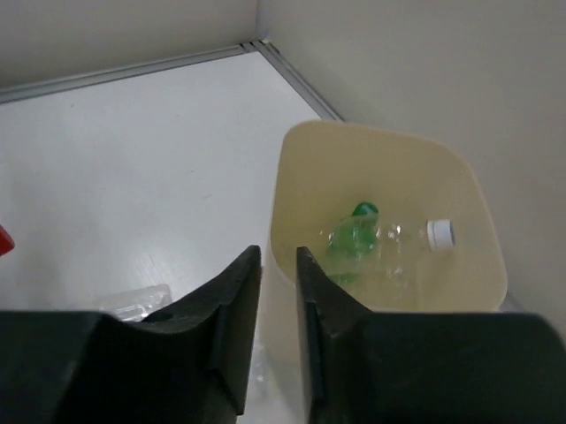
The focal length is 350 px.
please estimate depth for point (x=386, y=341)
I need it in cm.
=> around 3.2 centimeters
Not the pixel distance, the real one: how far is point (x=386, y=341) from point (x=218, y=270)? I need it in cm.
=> around 52.0 centimeters
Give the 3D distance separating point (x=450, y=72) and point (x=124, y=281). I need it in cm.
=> around 58.5 centimeters
